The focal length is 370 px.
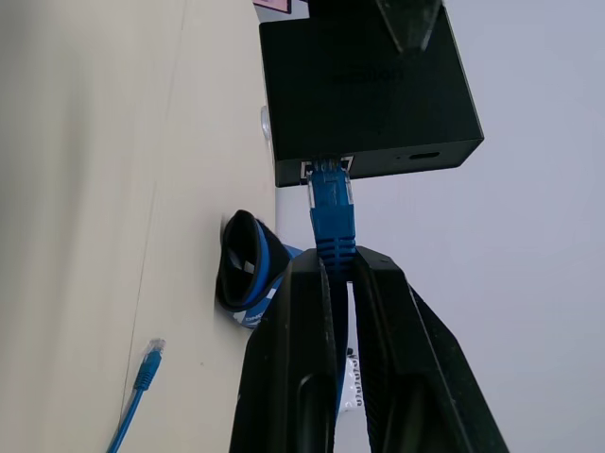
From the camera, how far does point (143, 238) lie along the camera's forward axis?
29.6 centimetres

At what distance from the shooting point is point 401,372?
5.9cm

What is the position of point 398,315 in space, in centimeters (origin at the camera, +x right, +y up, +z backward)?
(1.8, -1.6, -6.7)

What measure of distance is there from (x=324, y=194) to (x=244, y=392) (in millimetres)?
51

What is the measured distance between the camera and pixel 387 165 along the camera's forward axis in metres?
0.10

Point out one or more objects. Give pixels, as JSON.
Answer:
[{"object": "blue Ethernet cable", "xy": [331, 212]}]

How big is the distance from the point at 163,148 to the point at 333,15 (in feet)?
0.90

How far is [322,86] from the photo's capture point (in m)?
0.10

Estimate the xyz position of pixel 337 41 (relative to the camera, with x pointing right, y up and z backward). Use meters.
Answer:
(0.011, 0.049, -0.099)

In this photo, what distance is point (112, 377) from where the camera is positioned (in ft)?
0.80

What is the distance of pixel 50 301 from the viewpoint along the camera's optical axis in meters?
0.20

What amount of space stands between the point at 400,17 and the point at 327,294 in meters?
0.07

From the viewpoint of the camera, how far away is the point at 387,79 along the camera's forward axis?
96mm

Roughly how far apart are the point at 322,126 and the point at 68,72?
0.21 metres

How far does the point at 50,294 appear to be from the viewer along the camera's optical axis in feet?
0.66

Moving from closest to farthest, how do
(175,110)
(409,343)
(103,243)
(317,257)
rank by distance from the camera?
(409,343) < (317,257) < (103,243) < (175,110)

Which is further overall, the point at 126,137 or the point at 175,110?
the point at 175,110

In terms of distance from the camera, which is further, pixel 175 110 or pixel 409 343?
pixel 175 110
